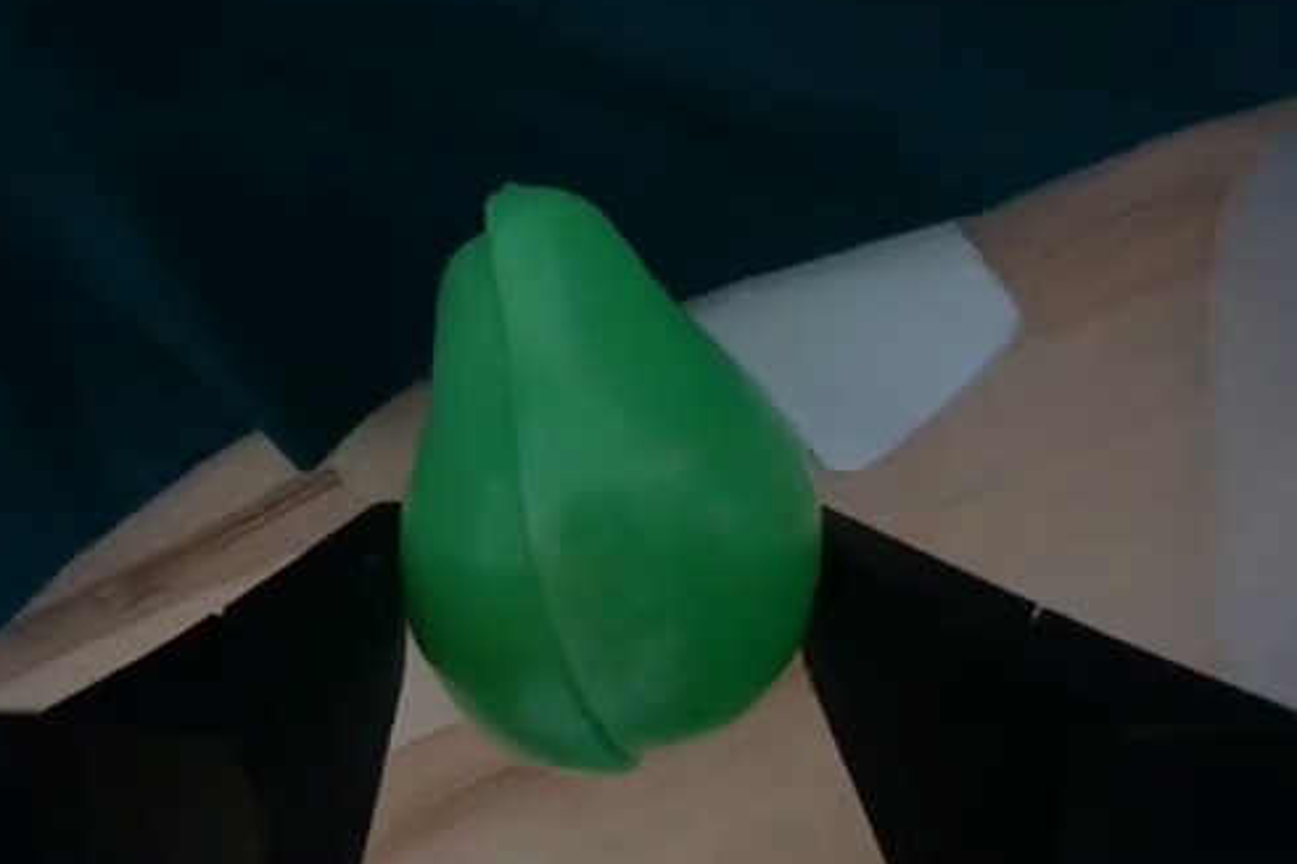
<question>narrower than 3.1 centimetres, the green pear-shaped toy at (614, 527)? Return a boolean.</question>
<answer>False</answer>
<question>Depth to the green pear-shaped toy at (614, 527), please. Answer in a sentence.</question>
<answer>Seen from the camera, the green pear-shaped toy at (614, 527) lies at a depth of 8.0 centimetres.</answer>
